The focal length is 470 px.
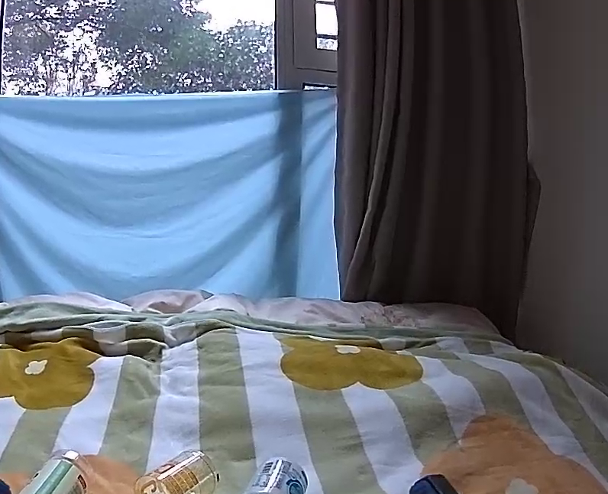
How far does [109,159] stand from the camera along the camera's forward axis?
50.00 inches

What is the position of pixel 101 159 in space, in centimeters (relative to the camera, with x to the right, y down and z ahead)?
(-57.0, -27.3, 126.2)

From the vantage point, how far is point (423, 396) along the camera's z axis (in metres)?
0.695

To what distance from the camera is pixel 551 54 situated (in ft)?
3.665

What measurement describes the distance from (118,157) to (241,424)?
3.095ft

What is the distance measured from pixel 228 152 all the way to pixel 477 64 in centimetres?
79.6

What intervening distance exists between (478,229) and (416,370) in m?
0.675

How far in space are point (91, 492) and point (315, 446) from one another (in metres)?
0.301

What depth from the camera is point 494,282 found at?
134.2 centimetres

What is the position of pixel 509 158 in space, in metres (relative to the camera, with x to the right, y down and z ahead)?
(0.605, -0.277, 1.274)

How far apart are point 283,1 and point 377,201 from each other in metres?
0.720

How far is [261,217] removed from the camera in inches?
55.76

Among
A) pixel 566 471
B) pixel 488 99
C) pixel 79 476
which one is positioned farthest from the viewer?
pixel 488 99

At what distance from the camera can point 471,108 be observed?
1280 millimetres

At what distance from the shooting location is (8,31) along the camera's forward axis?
4.002ft

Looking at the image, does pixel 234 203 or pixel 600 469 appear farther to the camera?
pixel 234 203

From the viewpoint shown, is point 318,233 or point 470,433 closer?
point 470,433

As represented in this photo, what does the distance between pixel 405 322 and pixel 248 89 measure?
0.841 meters

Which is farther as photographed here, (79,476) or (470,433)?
(470,433)

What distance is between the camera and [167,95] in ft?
4.294

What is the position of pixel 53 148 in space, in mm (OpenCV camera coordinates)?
(-703, -316, 1213)

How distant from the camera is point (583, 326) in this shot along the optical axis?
3.465ft

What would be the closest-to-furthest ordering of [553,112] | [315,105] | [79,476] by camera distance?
1. [79,476]
2. [553,112]
3. [315,105]
